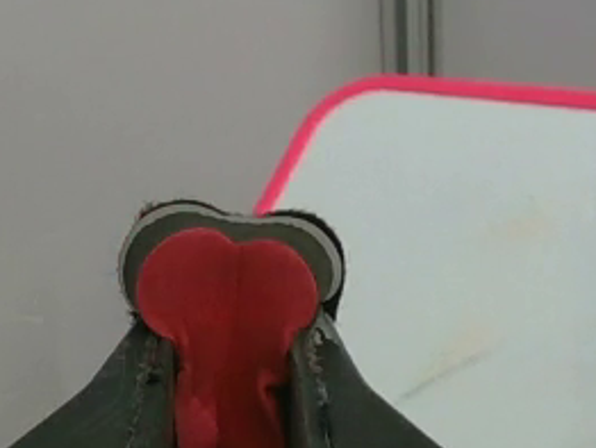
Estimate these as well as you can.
[request] how far is it the surface at (85,444) to the surface at (10,198)
In millimetres, please.
[reply] 321 mm
[request] How far away from the viewer does the surface at (335,48) sit in millimetres?
[reply] 574 mm
[request] what is distance of the surface at (305,433) to the camera
In millimetres, please.
[reply] 101 mm
[request] I want to know how far the surface at (194,249) is from the camera. In millimetres, please.
[reply] 130 mm
[request] Tell me how far it is between the surface at (126,76) and the surface at (305,433). In millimetres, please.
[reply] 357 mm
[request] Let me know the depth of the surface at (85,444). In millimetres, please.
[reply] 90 mm
[request] Give me the depth of the surface at (10,198). In millimetres, please.
[reply] 391 mm
[request] In three-dimensional space, how far apart are the surface at (194,249) and the surface at (71,239) in millimetres?
[reply] 309 mm
